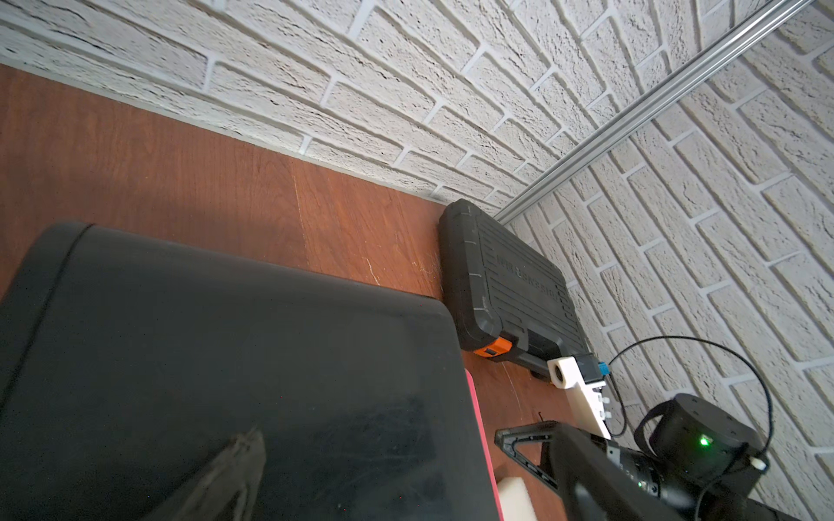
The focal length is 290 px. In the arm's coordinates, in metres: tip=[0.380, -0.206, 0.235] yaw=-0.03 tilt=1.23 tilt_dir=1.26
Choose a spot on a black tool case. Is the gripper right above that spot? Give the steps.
Black tool case: at (505, 290)
Where the gripper would land: (355, 449)
Offset right in the image ≈ 0.315 m
Offset up in the image ≈ 0.259 m
Image right, in the arm's axes = (cos(yaw), sin(yaw)) = (cos(-0.03), sin(-0.03)) = (1.000, -0.030)
Image up, in the arm's axes = (-sin(yaw), cos(yaw)) = (0.030, 1.000)
Move = offset right * image right + offset up * image up = 0.315 * (1.000, -0.030) + 0.259 * (0.030, 1.000) = (0.323, 0.250) m
New position = tip + move = (0.380, -0.206) + (0.323, 0.250) = (0.703, 0.044) m
Length of the move = sqrt(0.323^2 + 0.250^2) = 0.408 m
Lined up (within 0.02 m)? 0.408 >= 0.02, so no
